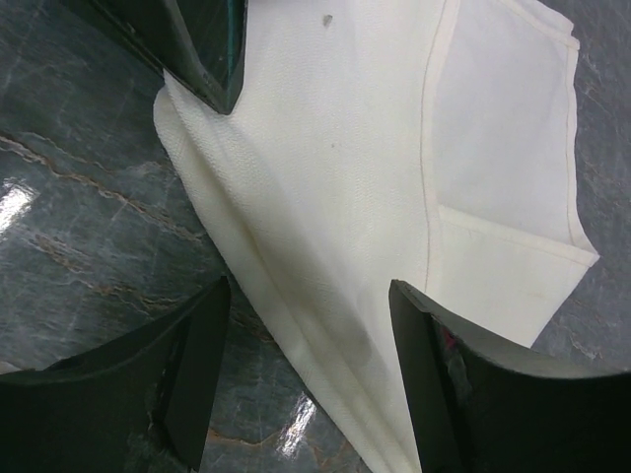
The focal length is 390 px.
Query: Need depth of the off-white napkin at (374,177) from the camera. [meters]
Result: Roughly 0.199 meters
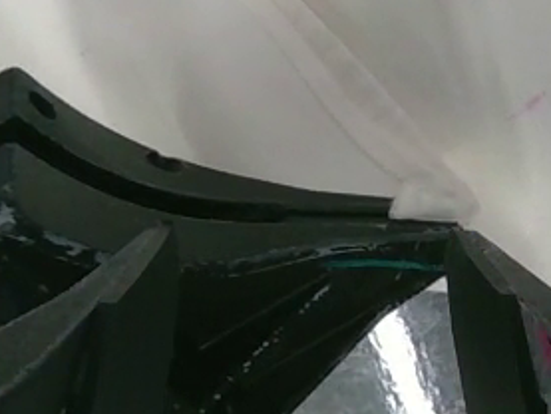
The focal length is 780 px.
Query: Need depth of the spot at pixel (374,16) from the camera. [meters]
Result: Roughly 0.255 meters
